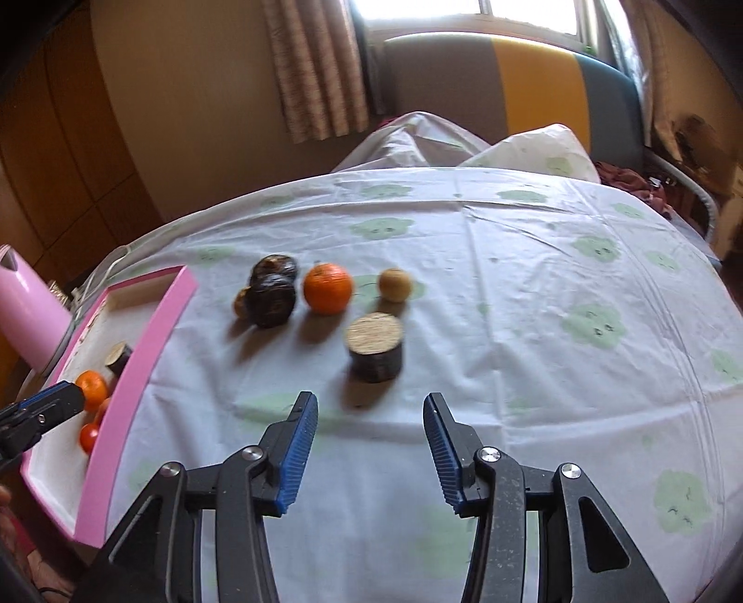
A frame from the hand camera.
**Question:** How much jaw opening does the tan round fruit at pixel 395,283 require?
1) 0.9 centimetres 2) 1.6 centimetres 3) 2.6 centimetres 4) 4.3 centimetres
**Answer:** 3)

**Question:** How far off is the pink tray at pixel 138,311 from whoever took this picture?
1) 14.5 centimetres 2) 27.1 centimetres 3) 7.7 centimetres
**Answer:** 2)

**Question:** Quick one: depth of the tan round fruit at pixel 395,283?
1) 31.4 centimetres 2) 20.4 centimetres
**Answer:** 2)

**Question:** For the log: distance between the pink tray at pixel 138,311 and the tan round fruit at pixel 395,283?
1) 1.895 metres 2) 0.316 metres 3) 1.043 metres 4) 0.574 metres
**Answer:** 2)

